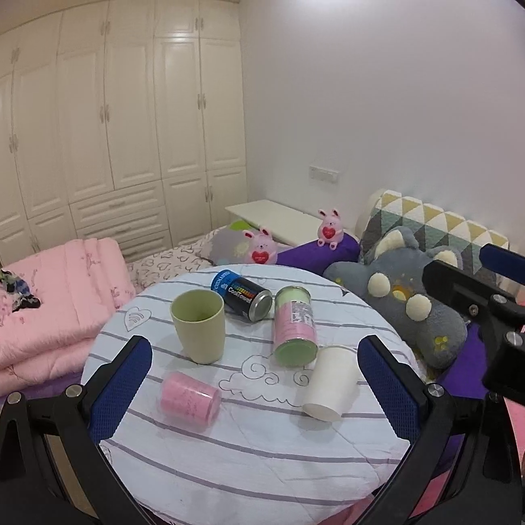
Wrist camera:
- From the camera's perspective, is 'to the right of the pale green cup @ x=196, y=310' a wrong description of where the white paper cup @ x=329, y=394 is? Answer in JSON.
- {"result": "no"}
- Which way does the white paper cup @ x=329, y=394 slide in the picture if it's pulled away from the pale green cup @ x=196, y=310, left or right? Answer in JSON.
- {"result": "right"}
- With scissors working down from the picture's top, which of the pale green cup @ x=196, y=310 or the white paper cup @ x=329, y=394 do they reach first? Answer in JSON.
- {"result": "the pale green cup"}
